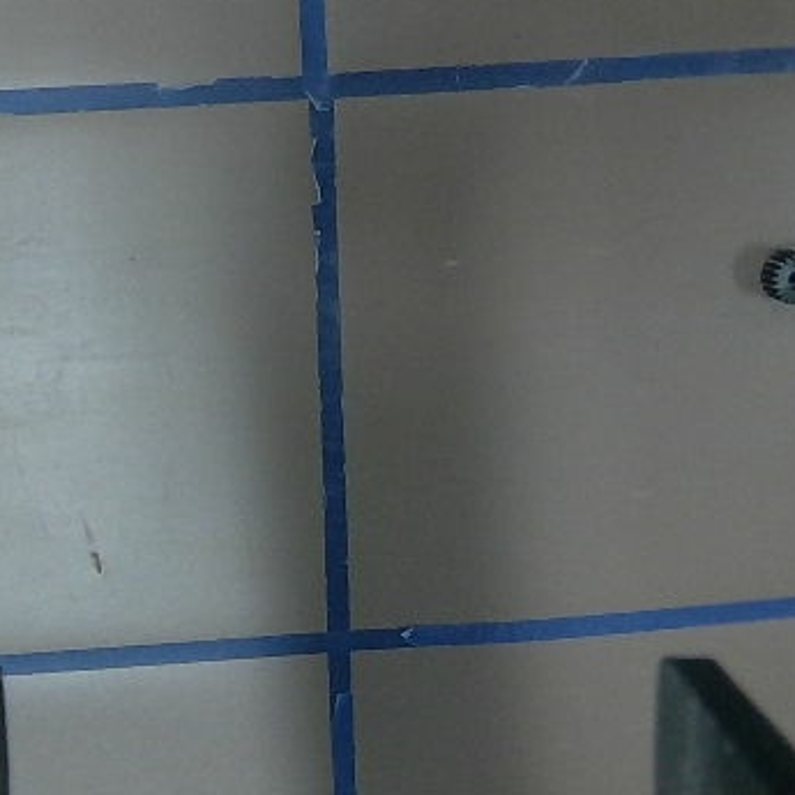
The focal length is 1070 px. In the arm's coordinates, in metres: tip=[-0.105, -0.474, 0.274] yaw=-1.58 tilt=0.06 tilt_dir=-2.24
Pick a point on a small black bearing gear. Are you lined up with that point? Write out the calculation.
Small black bearing gear: at (791, 275)
Spot straight below the gripper: (244, 338)
Offset right in the picture ≈ 0.228 m
Offset up in the picture ≈ 0.022 m
Picture right, in the arm's axes = (cos(yaw), sin(yaw)) = (cos(-1.58), sin(-1.58)) = (-0.009, -1.000)
Picture up, in the arm's axes = (-sin(yaw), cos(yaw)) = (1.000, -0.009)
Move = offset right × picture right + offset up × picture up = 0.228 × (-0.009, -1.000) + 0.022 × (1.000, -0.009) = (0.020, -0.228) m
New position = tip + move = (-0.105, -0.474) + (0.020, -0.228) = (-0.085, -0.702) m
Length of the move = √(0.020² + (-0.228)²) = 0.229 m
Lined up (within 0.02 m)? 0.229 ≥ 0.02, so no
